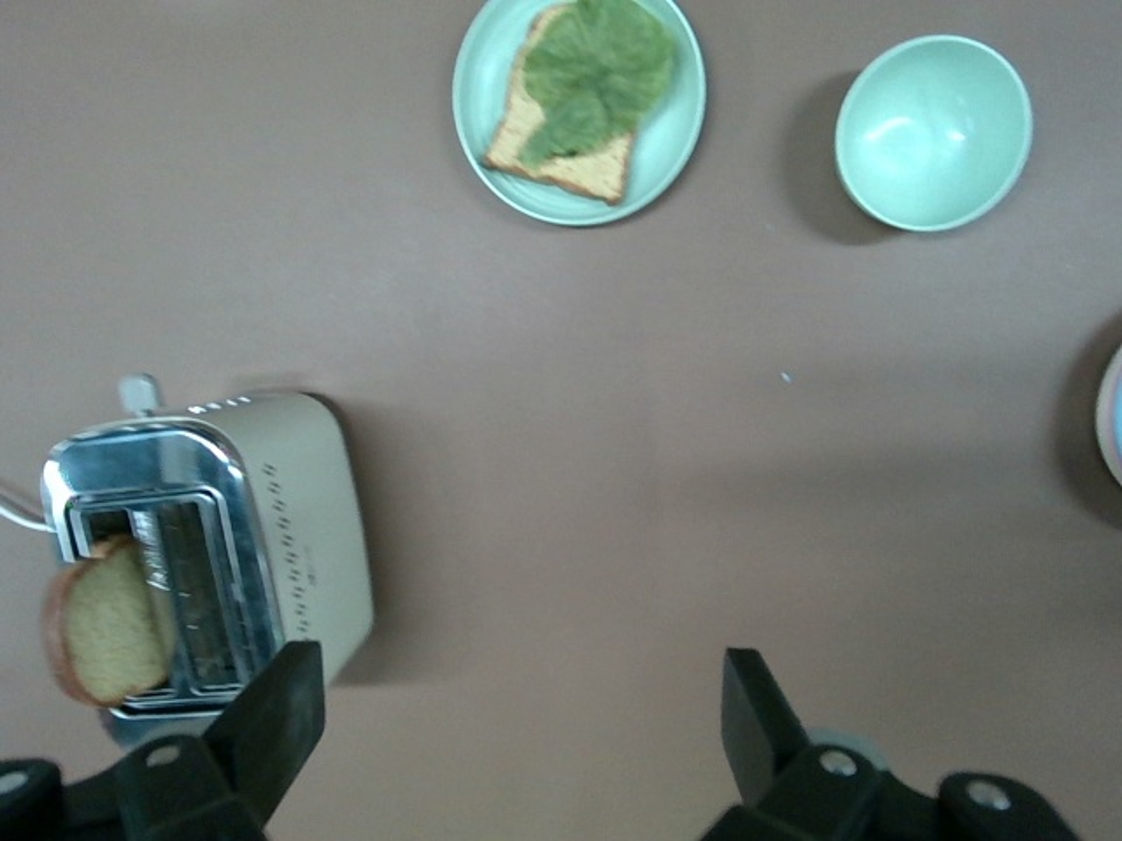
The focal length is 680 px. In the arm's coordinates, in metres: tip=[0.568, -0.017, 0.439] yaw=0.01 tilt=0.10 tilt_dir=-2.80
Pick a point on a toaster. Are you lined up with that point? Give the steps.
Toaster: at (232, 489)
Where the gripper would land: (602, 437)
Offset right in the picture ≈ -0.239 m
Offset up in the picture ≈ -0.009 m
Picture right, in the arm's axes = (cos(yaw), sin(yaw)) = (cos(0.01), sin(0.01)) = (1.000, 0.010)
Picture up, in the arm's axes = (-sin(yaw), cos(yaw)) = (-0.010, 1.000)
Move = offset right × picture right + offset up × picture up = -0.239 × (1.000, 0.010) + (-0.009) × (-0.010, 1.000) = (-0.239, -0.011) m
New position = tip + move = (0.568, -0.017) + (-0.239, -0.011) = (0.329, -0.028) m
Distance to move = √((-0.239)² + (-0.011)²) = 0.239 m
Lined up (within 0.02 m)? 0.239 ≥ 0.02, so no
